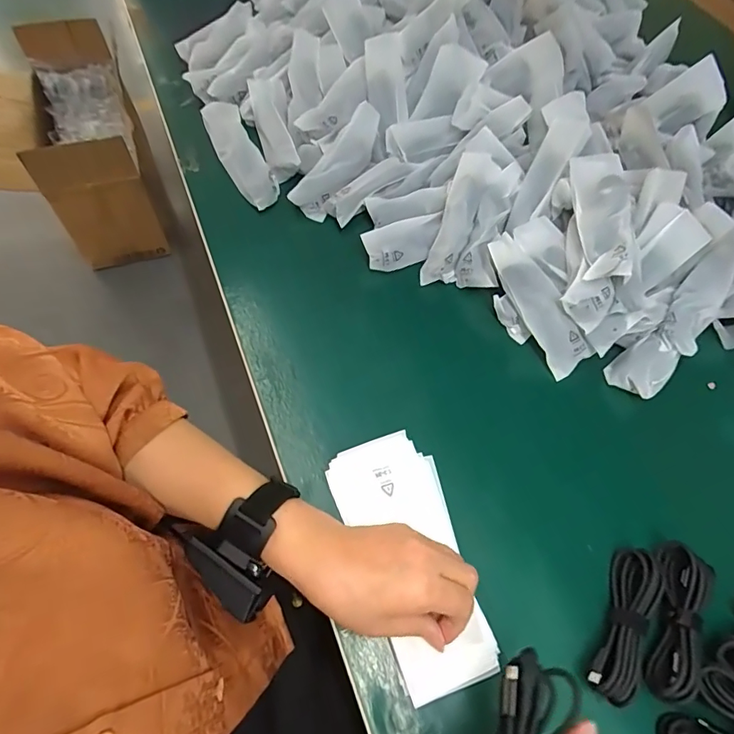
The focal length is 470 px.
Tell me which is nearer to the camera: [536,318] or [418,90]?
[536,318]

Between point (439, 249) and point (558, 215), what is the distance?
139 millimetres

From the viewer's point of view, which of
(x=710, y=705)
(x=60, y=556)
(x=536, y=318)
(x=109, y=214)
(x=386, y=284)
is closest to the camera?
(x=60, y=556)

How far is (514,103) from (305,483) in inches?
18.70

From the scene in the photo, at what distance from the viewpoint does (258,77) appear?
61.7 centimetres

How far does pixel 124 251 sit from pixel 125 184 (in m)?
0.243

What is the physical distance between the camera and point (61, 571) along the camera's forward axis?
207mm

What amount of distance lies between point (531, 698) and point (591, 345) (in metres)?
0.315

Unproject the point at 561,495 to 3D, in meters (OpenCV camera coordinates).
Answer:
(0.234, 0.155, 0.565)

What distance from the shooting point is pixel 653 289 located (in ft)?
1.553

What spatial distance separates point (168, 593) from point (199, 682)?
46mm

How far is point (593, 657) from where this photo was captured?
1.140 feet

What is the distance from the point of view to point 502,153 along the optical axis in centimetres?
51.9

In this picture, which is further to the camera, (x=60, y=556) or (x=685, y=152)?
(x=685, y=152)

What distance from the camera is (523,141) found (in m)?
0.581

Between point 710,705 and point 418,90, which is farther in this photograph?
point 418,90

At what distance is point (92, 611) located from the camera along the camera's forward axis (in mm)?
208

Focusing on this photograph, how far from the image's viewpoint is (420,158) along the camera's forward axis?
1.864ft

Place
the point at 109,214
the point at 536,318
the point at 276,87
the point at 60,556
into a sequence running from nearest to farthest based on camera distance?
the point at 60,556
the point at 536,318
the point at 276,87
the point at 109,214

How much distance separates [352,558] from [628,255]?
361 millimetres

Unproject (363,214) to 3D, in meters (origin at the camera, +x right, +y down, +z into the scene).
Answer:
(-0.005, -0.182, 0.558)

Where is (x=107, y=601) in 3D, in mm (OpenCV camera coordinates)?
(-119, 108, 216)

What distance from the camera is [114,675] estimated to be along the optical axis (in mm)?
203
